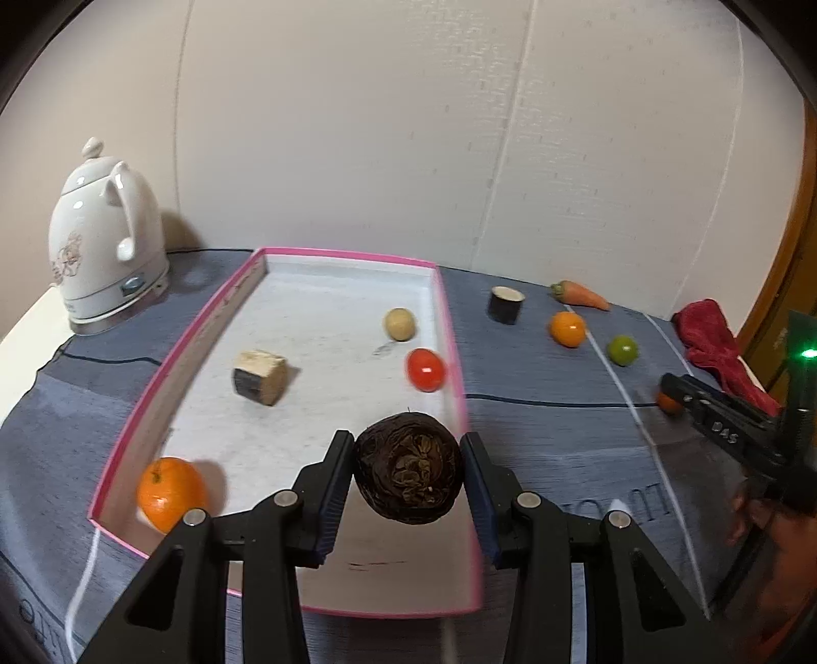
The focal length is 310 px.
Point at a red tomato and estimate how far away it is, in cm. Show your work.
Pixel: (425, 369)
Opposite edges: (426, 348), (426, 392)
Span in pixels = 392 - 348 = 44 px
Physical span ≈ 2.9 cm
Depth = focal length · physical span / span in pixels = 310 · 2.9 / 44 = 20.4 cm
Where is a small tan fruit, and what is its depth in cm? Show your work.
Pixel: (400, 323)
Opposite edges: (383, 324), (416, 324)
Span in pixels = 416 - 383 = 33 px
Physical span ≈ 2.6 cm
Depth = focal length · physical span / span in pixels = 310 · 2.6 / 33 = 24.4 cm
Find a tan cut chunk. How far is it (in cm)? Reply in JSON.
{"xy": [259, 377], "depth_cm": 16.8}
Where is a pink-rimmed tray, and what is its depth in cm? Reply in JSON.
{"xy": [205, 327], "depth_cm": 20.6}
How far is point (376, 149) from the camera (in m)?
0.28
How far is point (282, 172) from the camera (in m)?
0.29
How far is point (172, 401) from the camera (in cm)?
16.5
